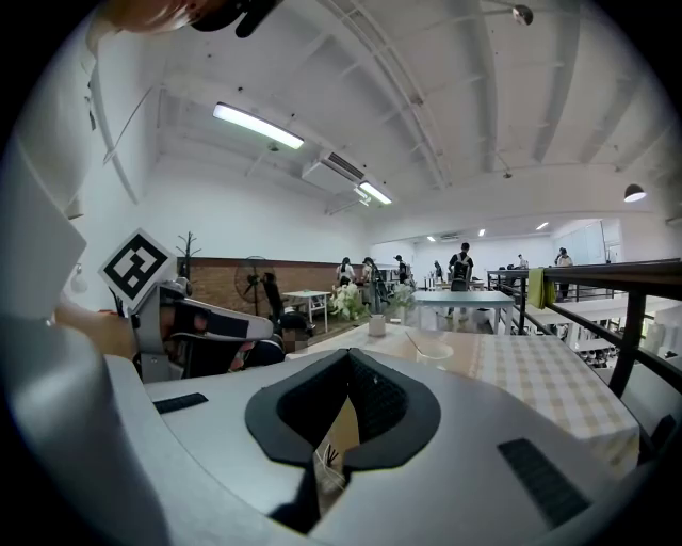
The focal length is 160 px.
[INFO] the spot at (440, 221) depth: 390 cm
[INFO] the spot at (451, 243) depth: 480 cm
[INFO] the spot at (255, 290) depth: 247 cm
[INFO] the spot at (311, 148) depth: 233 cm
